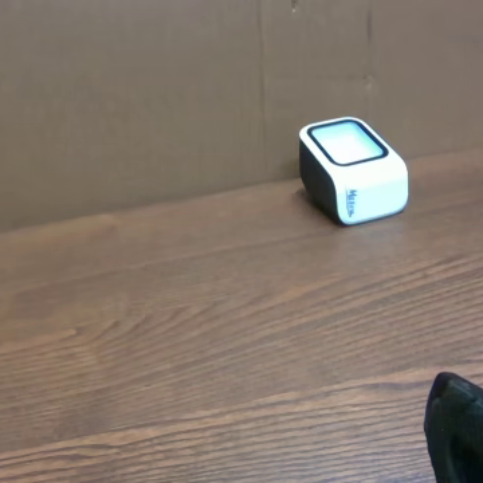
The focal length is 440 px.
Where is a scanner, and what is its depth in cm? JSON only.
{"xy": [352, 171], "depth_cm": 47.6}
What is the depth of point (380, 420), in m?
0.279
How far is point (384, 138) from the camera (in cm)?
63.1
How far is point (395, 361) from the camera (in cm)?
31.9
